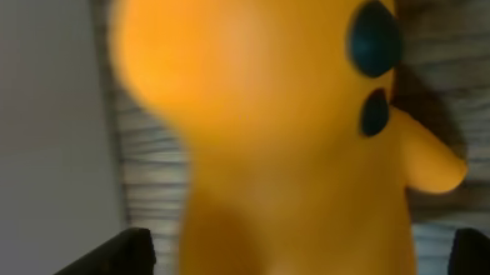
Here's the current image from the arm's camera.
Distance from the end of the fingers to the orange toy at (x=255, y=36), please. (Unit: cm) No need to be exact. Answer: about 5 cm
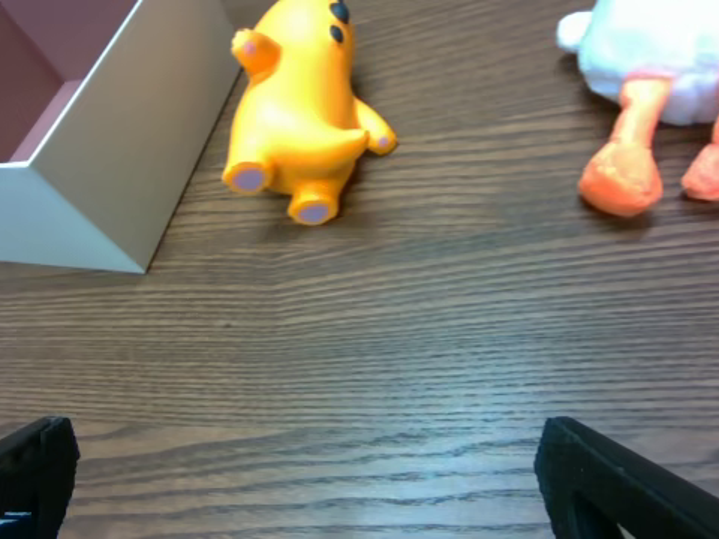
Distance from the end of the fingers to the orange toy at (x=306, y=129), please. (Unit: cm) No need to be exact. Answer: about 16 cm
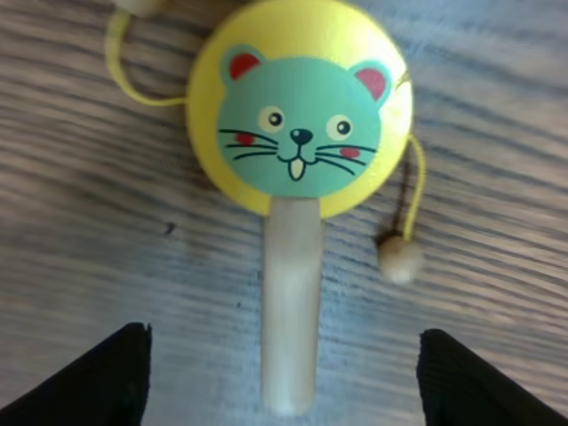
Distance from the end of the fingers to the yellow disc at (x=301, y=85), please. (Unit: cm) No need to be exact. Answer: about 6 cm
